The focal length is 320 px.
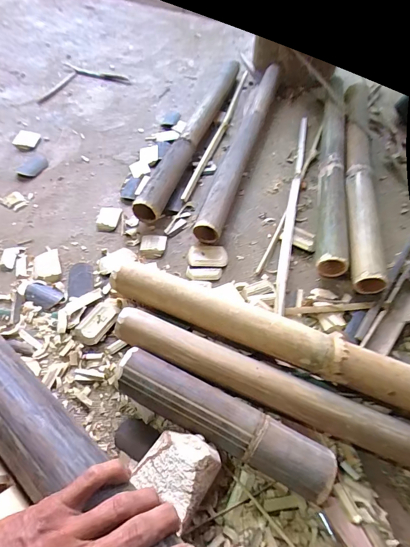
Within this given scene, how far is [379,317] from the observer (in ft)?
1.576

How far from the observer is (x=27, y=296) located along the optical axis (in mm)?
495

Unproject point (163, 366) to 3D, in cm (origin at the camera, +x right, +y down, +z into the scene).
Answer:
(-5.1, 11.4, 38.8)

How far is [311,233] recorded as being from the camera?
58.6 cm

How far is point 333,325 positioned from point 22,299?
0.485 m

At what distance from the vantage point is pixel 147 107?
2.620 feet

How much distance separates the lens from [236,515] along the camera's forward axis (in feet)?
1.156

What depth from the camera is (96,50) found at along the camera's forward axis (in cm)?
97.0

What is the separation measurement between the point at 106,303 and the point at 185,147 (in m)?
0.353

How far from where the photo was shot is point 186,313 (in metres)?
0.435

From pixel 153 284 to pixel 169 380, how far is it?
13.4 centimetres

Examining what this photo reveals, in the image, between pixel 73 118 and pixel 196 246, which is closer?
pixel 196 246

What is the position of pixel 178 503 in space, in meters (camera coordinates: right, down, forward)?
(-0.026, 0.226, 0.310)

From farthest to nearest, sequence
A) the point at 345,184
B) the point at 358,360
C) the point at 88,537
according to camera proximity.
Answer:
the point at 345,184 → the point at 358,360 → the point at 88,537

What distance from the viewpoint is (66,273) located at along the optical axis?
524 millimetres

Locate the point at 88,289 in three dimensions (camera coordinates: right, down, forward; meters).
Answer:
(-0.186, 0.026, 0.502)

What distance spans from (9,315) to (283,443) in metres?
0.417

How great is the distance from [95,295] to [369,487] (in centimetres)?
44.3

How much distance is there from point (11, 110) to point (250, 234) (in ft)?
2.194

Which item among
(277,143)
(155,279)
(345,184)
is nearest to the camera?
(155,279)

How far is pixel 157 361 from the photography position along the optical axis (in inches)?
15.46
